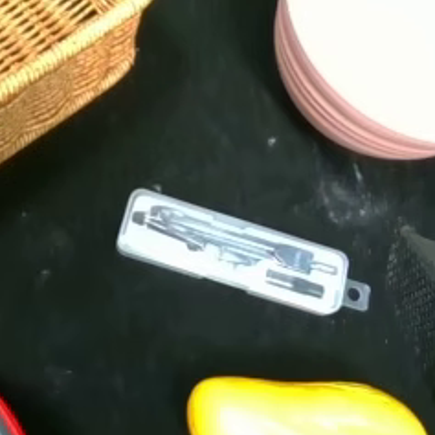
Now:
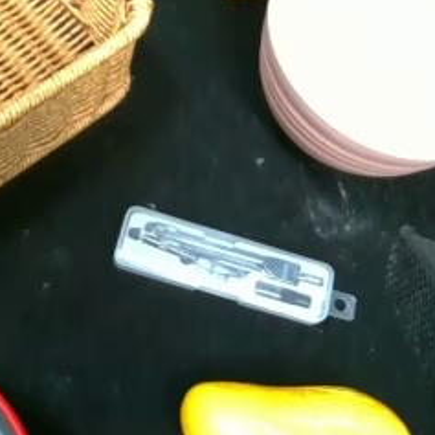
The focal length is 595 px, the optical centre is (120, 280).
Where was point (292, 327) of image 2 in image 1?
[304, 318]
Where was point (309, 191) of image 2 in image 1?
[323, 174]
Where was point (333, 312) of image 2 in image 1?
[346, 303]
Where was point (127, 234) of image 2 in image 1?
[131, 218]
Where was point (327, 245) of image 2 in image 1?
[341, 231]
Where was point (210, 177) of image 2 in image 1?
[219, 157]
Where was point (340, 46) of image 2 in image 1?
[362, 18]
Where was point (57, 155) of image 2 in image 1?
[57, 132]
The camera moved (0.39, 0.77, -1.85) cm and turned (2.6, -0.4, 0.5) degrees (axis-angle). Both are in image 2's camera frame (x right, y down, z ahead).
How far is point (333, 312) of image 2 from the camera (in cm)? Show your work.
Same point in image 1: (346, 303)
Lens distortion: small
Without the rotation = (346, 303) rotated by (-2.6, 0.4, -0.5) degrees = (352, 328)
Shift in x = 352 - 333 = 19 px
Pixels from centre = 352 - 120 = 232 px
Depth = (focal length * move right - pixels from centre * move ahead) / shift = (595 * 0.39 - 232 * (-1.85)) / 19 = (232.05 - (-429.2)) / 19 = 661.25 / 19 = 34.8 cm
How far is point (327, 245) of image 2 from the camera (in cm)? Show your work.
Same point in image 1: (341, 231)
Lens distortion: small
Without the rotation = (341, 231) rotated by (-2.6, 0.4, -0.5) degrees = (345, 256)
Shift in x = 345 - 327 = 18 px
Pixels from centre = 345 - 120 = 225 px
Depth = (focal length * move right - pixels from centre * move ahead) / shift = (595 * 0.39 - 225 * (-1.85)) / 18 = (232.05 - (-416.25)) / 18 = 648.3 / 18 = 36.0 cm
